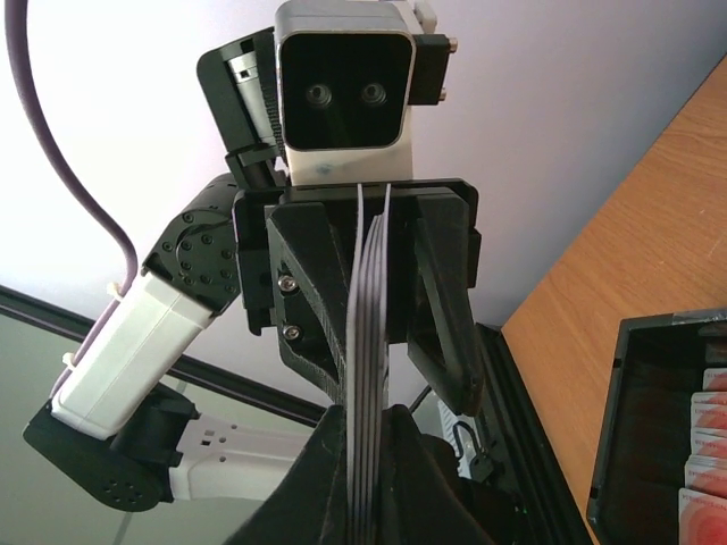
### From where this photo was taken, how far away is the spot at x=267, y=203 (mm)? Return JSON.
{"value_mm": 179}

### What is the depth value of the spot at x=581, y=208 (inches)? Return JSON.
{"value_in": 23.9}

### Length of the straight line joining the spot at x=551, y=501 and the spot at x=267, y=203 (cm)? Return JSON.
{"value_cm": 40.1}

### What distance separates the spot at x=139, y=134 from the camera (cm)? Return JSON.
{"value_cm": 55.5}

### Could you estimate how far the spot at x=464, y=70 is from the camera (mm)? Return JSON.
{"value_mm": 532}

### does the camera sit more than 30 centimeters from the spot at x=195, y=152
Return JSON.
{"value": true}

